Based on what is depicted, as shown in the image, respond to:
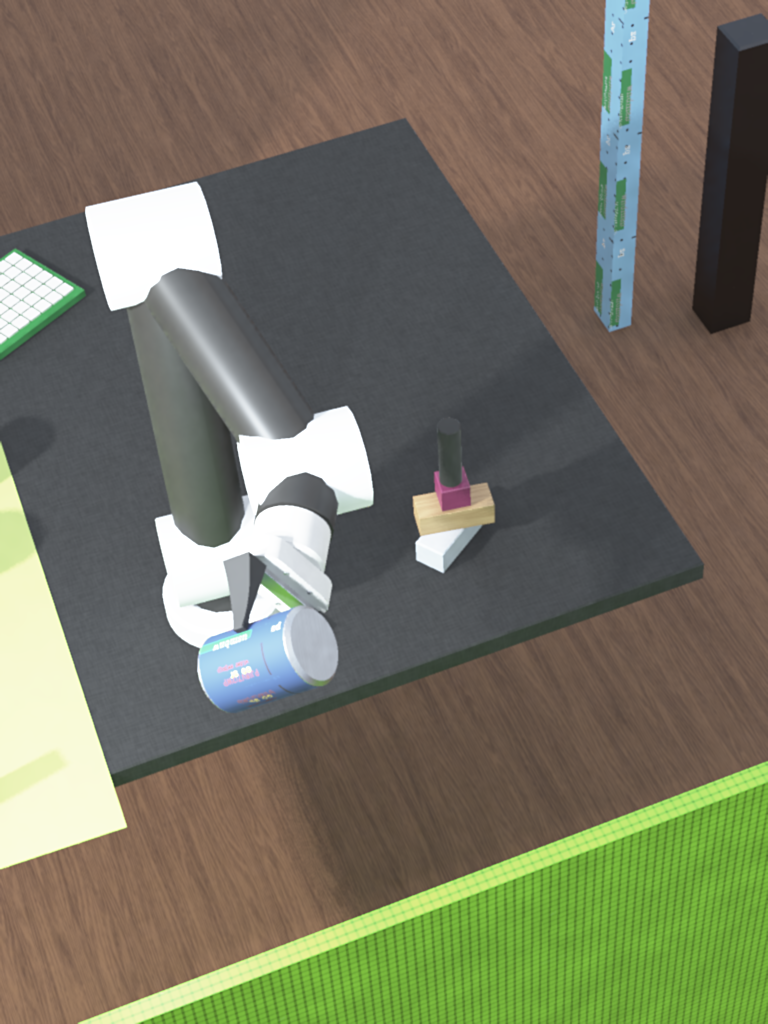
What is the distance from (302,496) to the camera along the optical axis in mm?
1880

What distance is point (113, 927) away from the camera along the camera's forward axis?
2943 millimetres

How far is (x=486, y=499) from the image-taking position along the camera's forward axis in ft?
7.292

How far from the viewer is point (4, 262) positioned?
2590mm

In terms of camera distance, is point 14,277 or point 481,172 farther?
point 481,172

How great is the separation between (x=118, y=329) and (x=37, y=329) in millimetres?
101

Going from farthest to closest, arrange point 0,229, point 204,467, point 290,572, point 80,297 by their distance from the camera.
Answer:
point 0,229
point 80,297
point 204,467
point 290,572

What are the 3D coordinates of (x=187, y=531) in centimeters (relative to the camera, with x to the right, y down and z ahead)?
(-20.5, 2.0, 209.8)

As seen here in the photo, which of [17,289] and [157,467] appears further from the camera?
[17,289]

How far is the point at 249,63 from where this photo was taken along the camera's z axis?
4299mm

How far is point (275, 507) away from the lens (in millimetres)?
1878

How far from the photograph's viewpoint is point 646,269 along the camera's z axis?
3.812 m

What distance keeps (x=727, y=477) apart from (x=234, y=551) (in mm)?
1547

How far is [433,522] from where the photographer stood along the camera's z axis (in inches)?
87.33

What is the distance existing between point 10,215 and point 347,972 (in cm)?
249.2

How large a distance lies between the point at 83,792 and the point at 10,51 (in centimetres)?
268.5

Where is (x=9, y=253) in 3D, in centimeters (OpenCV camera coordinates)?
(-48.5, -33.5, 260.5)
